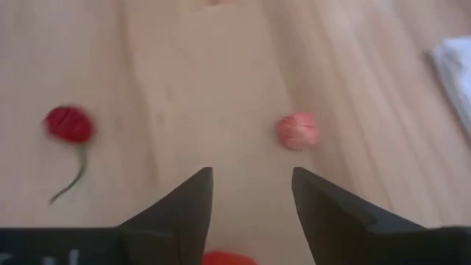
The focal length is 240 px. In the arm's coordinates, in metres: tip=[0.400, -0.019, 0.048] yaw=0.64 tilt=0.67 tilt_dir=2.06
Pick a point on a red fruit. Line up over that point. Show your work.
Red fruit: at (68, 121)
Spot straight below the gripper: (238, 186)
Gap right in the picture ~ -0.108 m
Gap up in the picture ~ 0.036 m
Picture right, in the arm's axes = (cos(yaw), sin(yaw)) = (cos(0.64), sin(0.64)) = (0.802, 0.597)
Picture up, in the arm's axes = (-sin(yaw), cos(yaw)) = (-0.597, 0.802)
Move = gap right * picture right + gap up * picture up = -0.108 * (0.802, 0.597) + 0.036 * (-0.597, 0.802) = (-0.108, -0.036) m
Goal = tip + move = (0.400, -0.019) + (-0.108, -0.036) = (0.292, -0.055) m
Length of the move = sqrt((-0.108)**2 + (-0.036)**2) = 0.114 m
Lined up before the move (within 0.02 m)? 0.114 >= 0.02, so no
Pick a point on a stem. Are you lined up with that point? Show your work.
Stem: at (82, 149)
Spot straight below the gripper: (238, 186)
Gap right in the picture ~ -0.104 m
Gap up in the picture ~ 0.023 m
Picture right, in the arm's axes = (cos(yaw), sin(yaw)) = (cos(0.64), sin(0.64)) = (0.802, 0.597)
Picture up, in the arm's axes = (-sin(yaw), cos(yaw)) = (-0.597, 0.802)
Move = gap right * picture right + gap up * picture up = -0.104 * (0.802, 0.597) + 0.023 * (-0.597, 0.802) = (-0.097, -0.044) m
Goal = tip + move = (0.400, -0.019) + (-0.097, -0.044) = (0.303, -0.063) m
Length of the move = sqrt((-0.097)**2 + (-0.044)**2) = 0.107 m
Lined up (within 0.02 m)? 0.107 >= 0.02, so no
